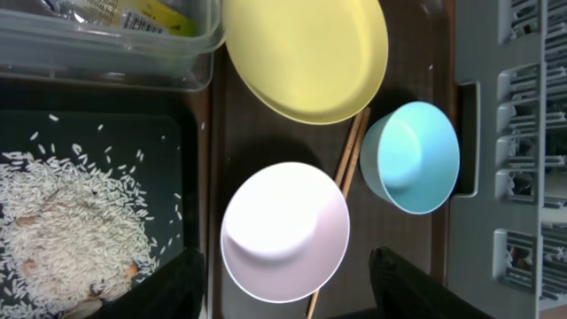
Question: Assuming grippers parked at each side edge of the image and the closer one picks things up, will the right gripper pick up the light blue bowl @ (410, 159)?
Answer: Yes

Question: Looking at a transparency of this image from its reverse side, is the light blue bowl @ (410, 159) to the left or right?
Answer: Left

